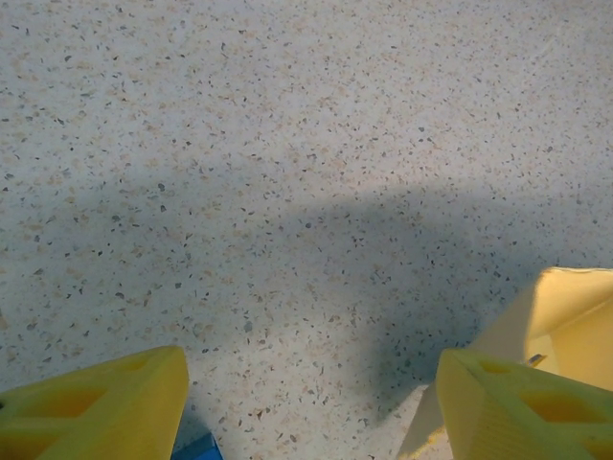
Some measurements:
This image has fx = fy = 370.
[request] At what distance from the camera does the spot at <582, 128> appear?
[reply] The depth is 29.6 cm.
[request] From where this photo was taken, how far away is the spot at <51, 188>?
[reply] Roughly 17.8 cm from the viewpoint.
[request] How far off is the spot at <331, 376> from the spot at <397, 241>?
[reply] approx 8.4 cm
[request] the spot at <96, 372> or the spot at <471, 262> nearer to camera
[reply] Should be the spot at <96, 372>.
[request] I wonder if the spot at <331, 376> is further away from the camera than the spot at <397, 241>. Return a boolean.
[reply] false
[request] Tell me the distance from the viewpoint to the spot at <58, 18>.
[reply] Estimated at 20.9 cm.
